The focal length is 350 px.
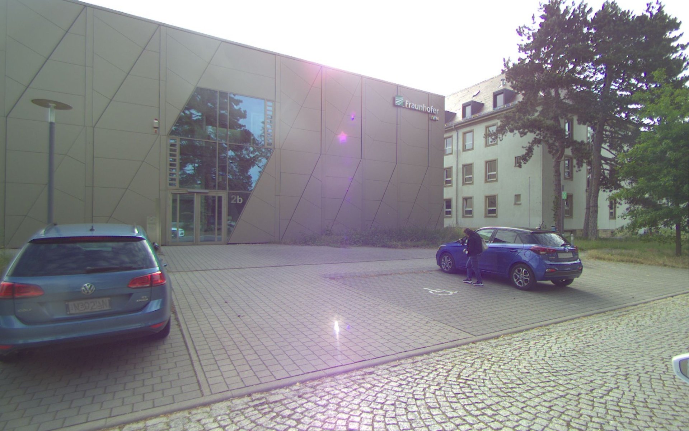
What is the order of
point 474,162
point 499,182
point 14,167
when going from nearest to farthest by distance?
point 14,167
point 499,182
point 474,162

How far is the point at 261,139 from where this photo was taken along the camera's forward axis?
18.7 m

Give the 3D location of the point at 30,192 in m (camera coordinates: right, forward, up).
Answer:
(-12.53, 13.97, 0.97)

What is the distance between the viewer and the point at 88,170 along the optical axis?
1492 centimetres

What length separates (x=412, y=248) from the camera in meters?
16.4

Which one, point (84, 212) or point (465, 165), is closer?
point (84, 212)

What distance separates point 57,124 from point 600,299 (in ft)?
63.1

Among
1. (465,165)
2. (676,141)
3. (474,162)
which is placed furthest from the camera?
(465,165)

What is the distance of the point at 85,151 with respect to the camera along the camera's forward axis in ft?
48.6

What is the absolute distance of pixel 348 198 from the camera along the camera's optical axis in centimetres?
2134

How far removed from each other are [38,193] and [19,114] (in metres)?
2.98

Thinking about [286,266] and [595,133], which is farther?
[595,133]

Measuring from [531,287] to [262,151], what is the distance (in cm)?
3593

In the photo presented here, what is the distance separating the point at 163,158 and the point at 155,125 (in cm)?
145

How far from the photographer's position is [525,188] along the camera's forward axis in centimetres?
3231

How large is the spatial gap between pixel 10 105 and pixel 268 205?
10830 mm

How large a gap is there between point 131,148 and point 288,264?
1005cm

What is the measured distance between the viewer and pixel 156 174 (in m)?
16.1

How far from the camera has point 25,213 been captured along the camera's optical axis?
45.5ft

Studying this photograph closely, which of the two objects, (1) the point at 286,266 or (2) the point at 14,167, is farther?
(2) the point at 14,167

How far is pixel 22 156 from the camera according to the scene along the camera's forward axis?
45.4 ft

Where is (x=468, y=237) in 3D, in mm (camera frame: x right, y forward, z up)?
(3091, 9030, -482)

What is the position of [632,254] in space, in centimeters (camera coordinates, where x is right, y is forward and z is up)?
(1199, 1487, -148)
